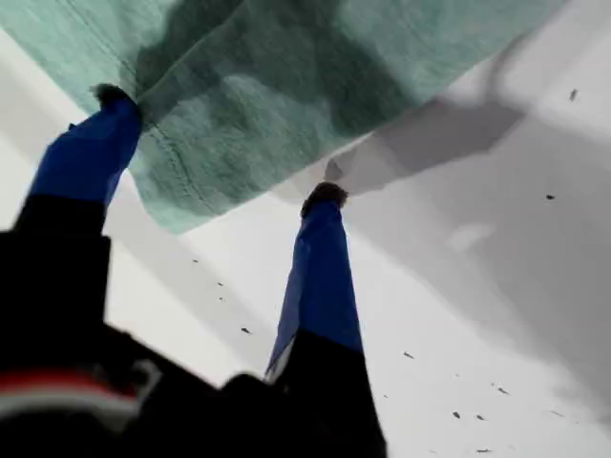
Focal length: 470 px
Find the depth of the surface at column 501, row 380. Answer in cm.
18.0cm.
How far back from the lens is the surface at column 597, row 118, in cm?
10.7cm.
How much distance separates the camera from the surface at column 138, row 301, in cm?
23.2cm.
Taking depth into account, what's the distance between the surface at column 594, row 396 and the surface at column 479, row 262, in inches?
2.8in.
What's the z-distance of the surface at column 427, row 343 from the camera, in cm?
18.0cm.
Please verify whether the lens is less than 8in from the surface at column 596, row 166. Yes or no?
Yes.
